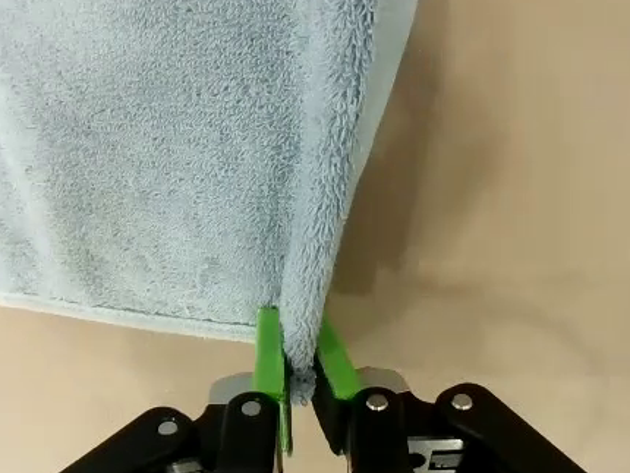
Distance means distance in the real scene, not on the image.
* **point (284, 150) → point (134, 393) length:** 11.5 cm
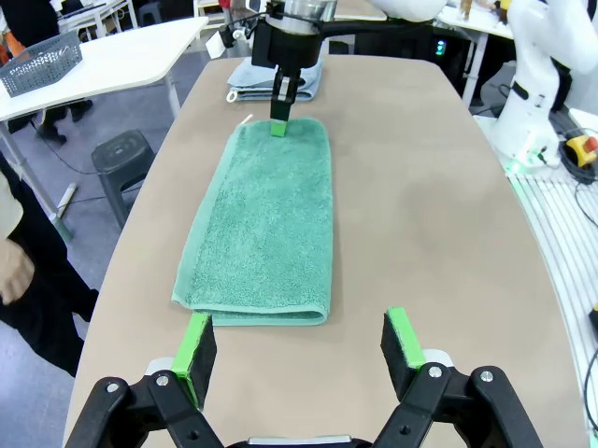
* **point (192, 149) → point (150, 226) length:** 16.9 cm
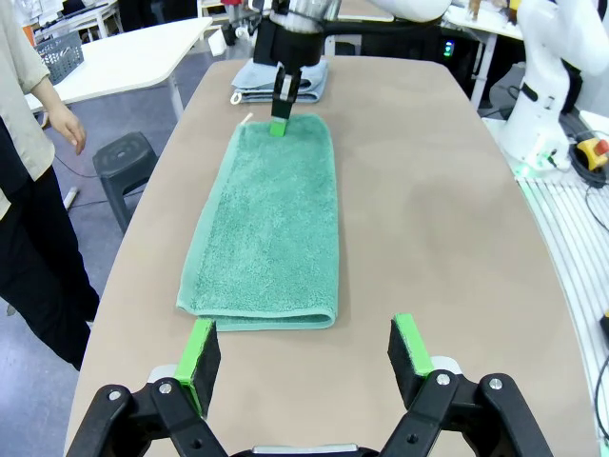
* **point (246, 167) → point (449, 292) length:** 33.6 cm
